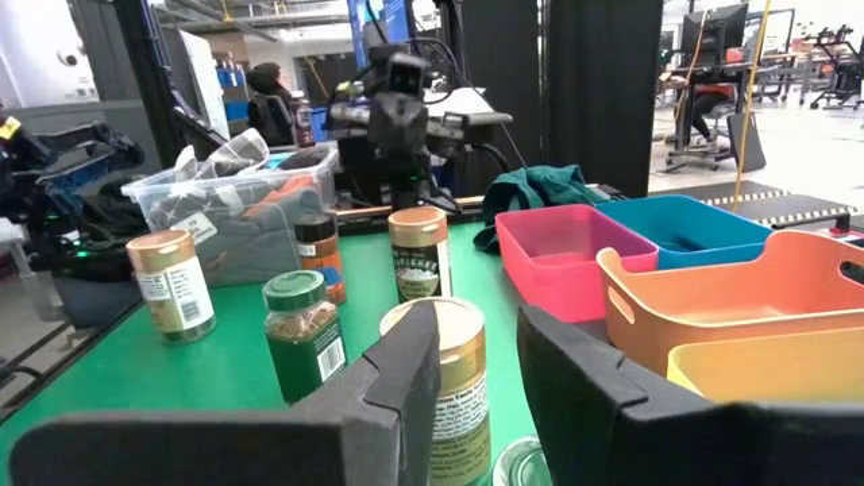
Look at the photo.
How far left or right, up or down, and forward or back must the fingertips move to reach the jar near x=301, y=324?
left by 10.7 centimetres, down by 10.7 centimetres and forward by 17.9 centimetres

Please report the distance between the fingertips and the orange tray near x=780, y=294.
43.3 centimetres

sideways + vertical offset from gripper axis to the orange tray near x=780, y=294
right by 31.0 centimetres and down by 13.1 centimetres

